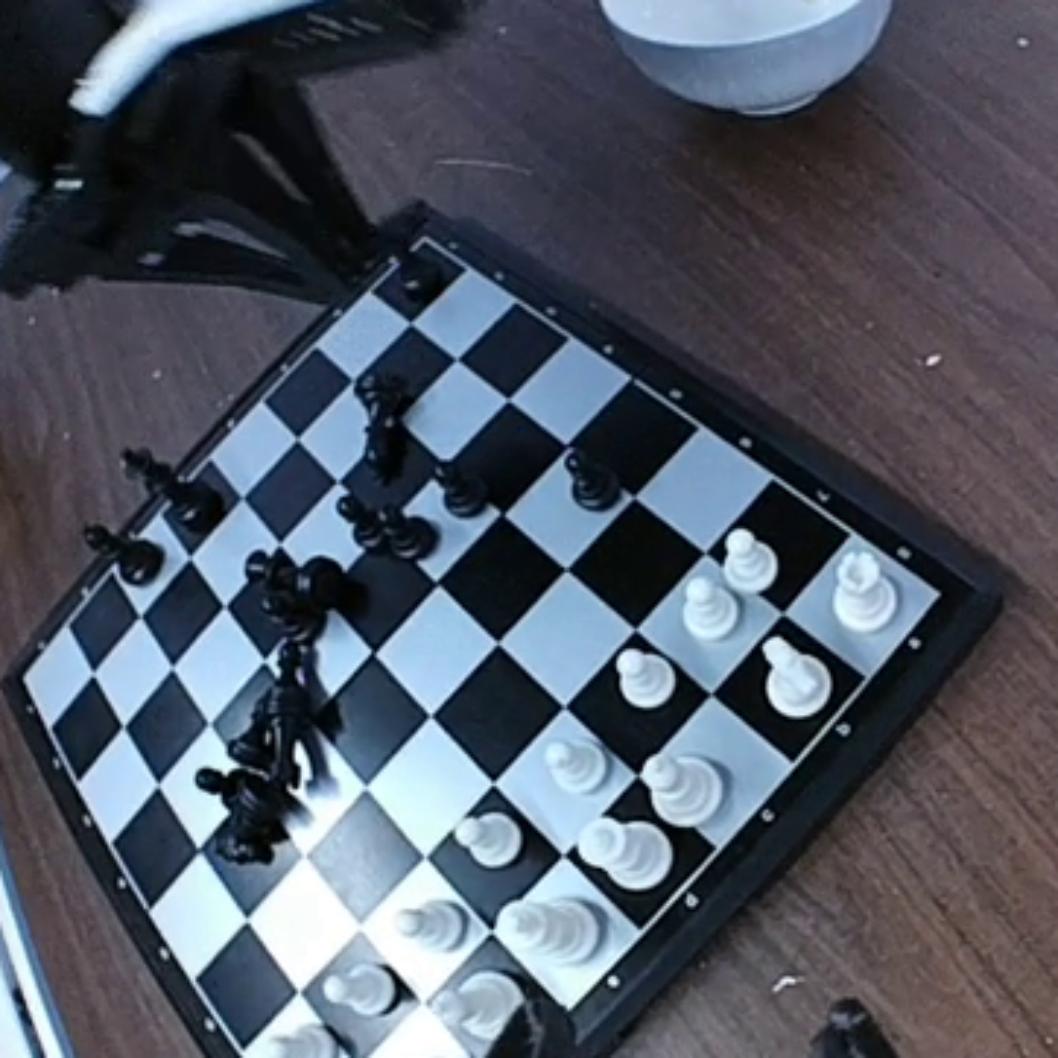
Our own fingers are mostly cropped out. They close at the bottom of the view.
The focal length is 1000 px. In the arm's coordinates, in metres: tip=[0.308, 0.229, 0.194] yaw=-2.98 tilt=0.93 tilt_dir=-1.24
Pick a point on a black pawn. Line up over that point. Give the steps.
Black pawn: at (141, 562)
Going straight down, the gripper lands at: (836, 1016)
Offset right in the image ≈ -0.253 m
Offset up in the image ≈ 0.157 m
Image right, in the arm's axes = (cos(yaw), sin(yaw)) = (cos(-2.98), sin(-2.98)) = (-0.987, -0.161)
Image up, in the arm's axes = (-sin(yaw), cos(yaw)) = (0.161, -0.987)
Move = offset right × image right + offset up × image up = -0.253 × (-0.987, -0.161) + 0.157 × (0.161, -0.987) = (0.275, -0.114) m
Target = tip + move = (0.308, 0.229) + (0.275, -0.114) = (0.583, 0.115) m
Distance to move = √(0.275² + (-0.114)²) = 0.298 m
Lined up before the move (within 0.02 m)? 0.298 ≥ 0.02, so no
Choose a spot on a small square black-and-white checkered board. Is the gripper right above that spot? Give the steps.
Small square black-and-white checkered board: at (472, 653)
Going straight down, the gripper lands at: (836, 1016)
Offset right in the image ≈ -0.106 m
Offset up in the image ≈ 0.113 m
Image right, in the arm's axes = (cos(yaw), sin(yaw)) = (cos(-2.98), sin(-2.98)) = (-0.987, -0.161)
Image up, in the arm's axes = (-sin(yaw), cos(yaw)) = (0.161, -0.987)
Move = offset right × image right + offset up × image up = -0.106 × (-0.987, -0.161) + 0.113 × (0.161, -0.987) = (0.123, -0.094) m
Target = tip + move = (0.308, 0.229) + (0.123, -0.094) = (0.431, 0.135) m
Distance to move = √(0.123² + (-0.094)²) = 0.155 m
Lined up (within 0.02 m)? 0.155 ≥ 0.02, so no
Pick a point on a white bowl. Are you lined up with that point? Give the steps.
White bowl: at (746, 1)
Going straight down, the gripper lands at: (836, 1016)
Offset right in the image ≈ 0.001 m
Offset up in the image ≈ 0.401 m
Image right, in the arm's axes = (cos(yaw), sin(yaw)) = (cos(-2.98), sin(-2.98)) = (-0.987, -0.161)
Image up, in the arm's axes = (-sin(yaw), cos(yaw)) = (0.161, -0.987)
Move = offset right × image right + offset up × image up = 0.001 × (-0.987, -0.161) + 0.401 × (0.161, -0.987) = (0.064, -0.396) m
Target = tip + move = (0.308, 0.229) + (0.064, -0.396) = (0.372, -0.167) m
Distance to move = √(0.064² + (-0.396)²) = 0.401 m
Lined up (within 0.02 m)? 0.401 ≥ 0.02, so no
